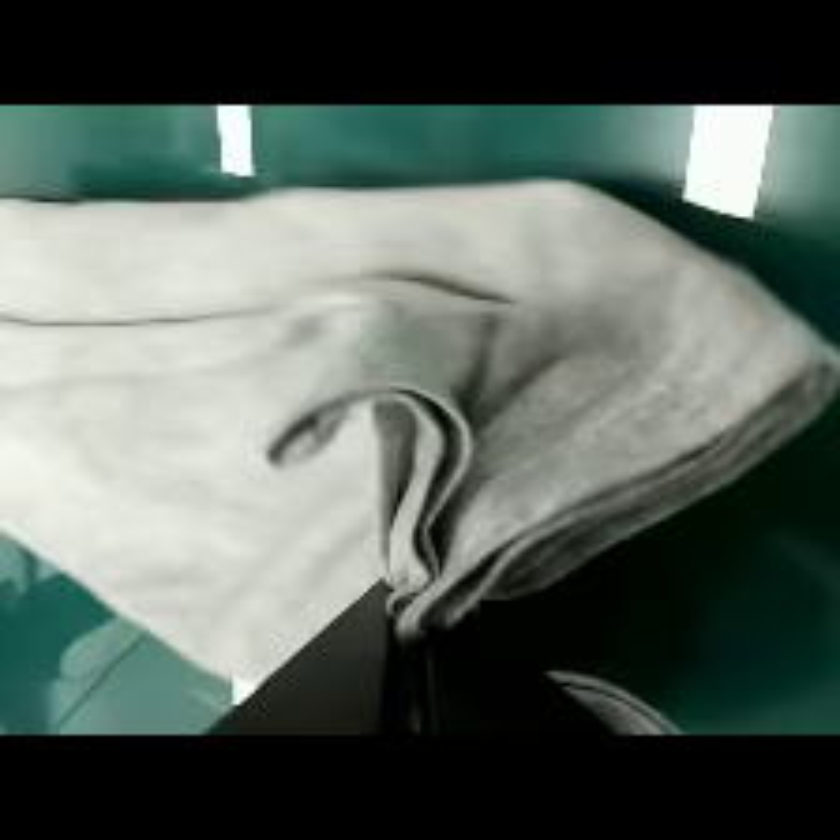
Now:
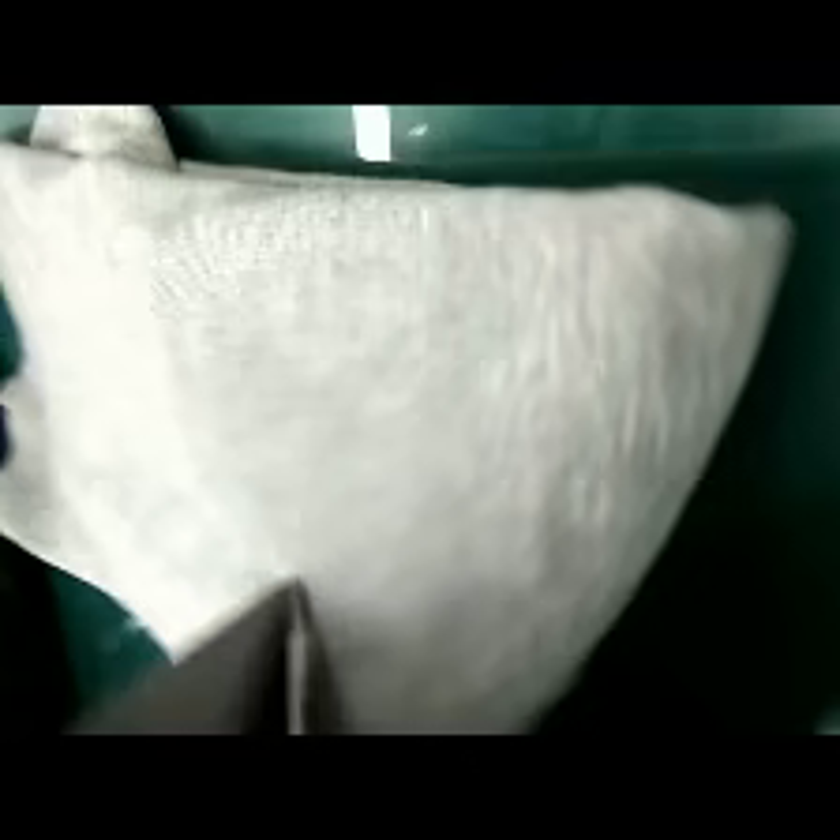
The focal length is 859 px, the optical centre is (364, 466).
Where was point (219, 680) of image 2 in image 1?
on the gripper
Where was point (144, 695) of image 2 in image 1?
on the gripper
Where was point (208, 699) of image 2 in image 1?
on the gripper
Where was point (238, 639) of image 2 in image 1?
on the gripper
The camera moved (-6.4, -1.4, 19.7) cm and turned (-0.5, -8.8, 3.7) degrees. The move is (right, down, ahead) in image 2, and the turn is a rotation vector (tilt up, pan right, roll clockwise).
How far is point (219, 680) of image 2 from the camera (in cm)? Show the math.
Match in image 1: it moves with the camera, so can't triangulate
Depth ≈ 12.0 cm
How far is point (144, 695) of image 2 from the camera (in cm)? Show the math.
Match in image 1: it moves with the camera, so can't triangulate
Depth ≈ 11.6 cm
